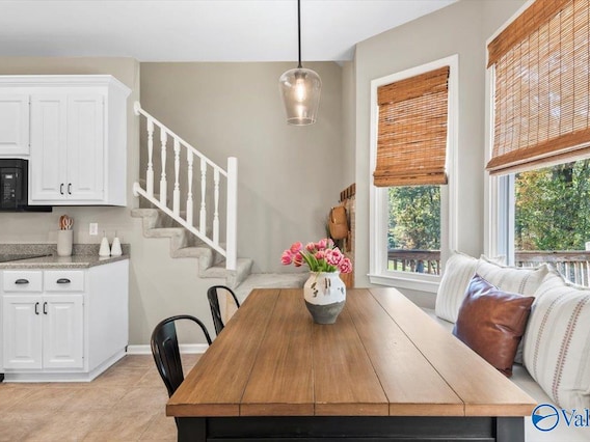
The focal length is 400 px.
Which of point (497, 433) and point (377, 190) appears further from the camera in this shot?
point (377, 190)

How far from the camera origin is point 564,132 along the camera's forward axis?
1930mm

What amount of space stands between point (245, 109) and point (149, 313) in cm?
256

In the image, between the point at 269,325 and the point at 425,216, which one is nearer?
the point at 269,325

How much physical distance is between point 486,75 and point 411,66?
65cm

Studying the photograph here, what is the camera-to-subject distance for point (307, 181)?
4825 millimetres

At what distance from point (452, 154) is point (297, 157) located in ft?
7.17

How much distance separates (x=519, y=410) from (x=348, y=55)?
360 centimetres

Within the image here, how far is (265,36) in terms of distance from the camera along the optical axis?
11.7ft

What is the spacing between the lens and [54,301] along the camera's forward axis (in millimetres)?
3110

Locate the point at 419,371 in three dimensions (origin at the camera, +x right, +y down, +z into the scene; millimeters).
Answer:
(382, 465, 1213)

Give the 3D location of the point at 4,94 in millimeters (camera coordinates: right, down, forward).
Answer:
(-2462, -1071, 3448)

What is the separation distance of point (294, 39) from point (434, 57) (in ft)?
4.20

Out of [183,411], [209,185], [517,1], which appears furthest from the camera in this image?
[209,185]

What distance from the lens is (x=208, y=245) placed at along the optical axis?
4.22 m

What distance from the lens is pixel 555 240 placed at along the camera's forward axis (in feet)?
7.25

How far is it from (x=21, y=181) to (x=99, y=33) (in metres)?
1.41

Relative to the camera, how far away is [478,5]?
9.38 feet

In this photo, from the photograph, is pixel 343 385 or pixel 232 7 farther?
pixel 232 7

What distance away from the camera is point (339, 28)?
11.0 ft

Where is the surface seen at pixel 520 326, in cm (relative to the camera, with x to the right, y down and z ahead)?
(100, 47, 174)

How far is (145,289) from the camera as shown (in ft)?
12.5

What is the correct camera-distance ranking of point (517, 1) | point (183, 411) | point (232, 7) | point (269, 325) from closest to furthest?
point (183, 411)
point (269, 325)
point (517, 1)
point (232, 7)
